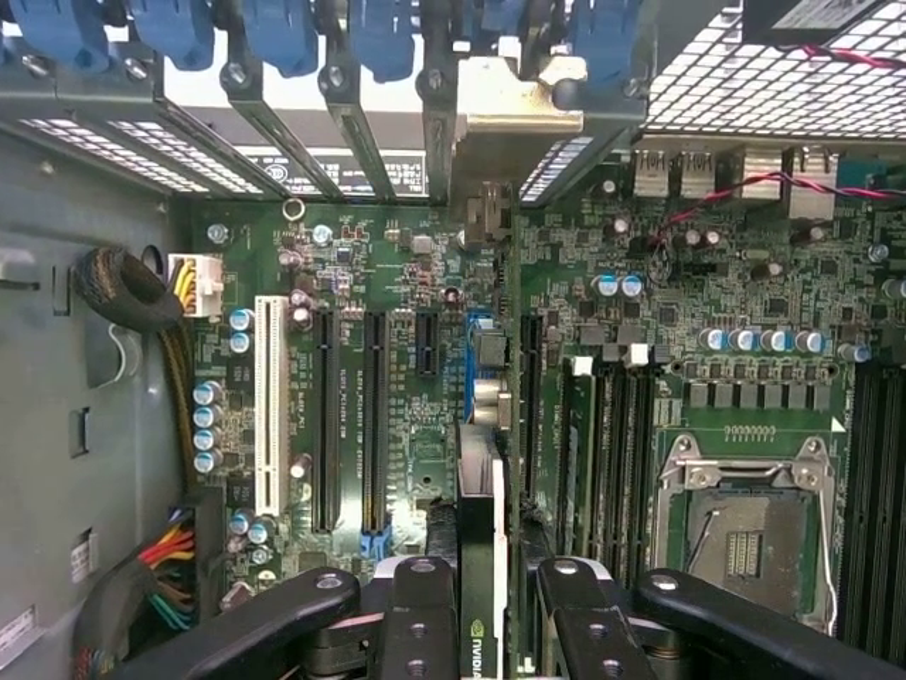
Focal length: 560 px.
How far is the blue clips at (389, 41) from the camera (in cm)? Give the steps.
Physical size ≈ 1.2 cm
Edge pixels: (350, 41), (414, 41)
Size in pixels = 414 - 350 = 64 px
Depth = focal length * physical size / size in pixels = 560 * 1.2 / 64 = 10.5 cm
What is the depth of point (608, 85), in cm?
11.3
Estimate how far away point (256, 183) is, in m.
0.195
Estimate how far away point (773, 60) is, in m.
0.132
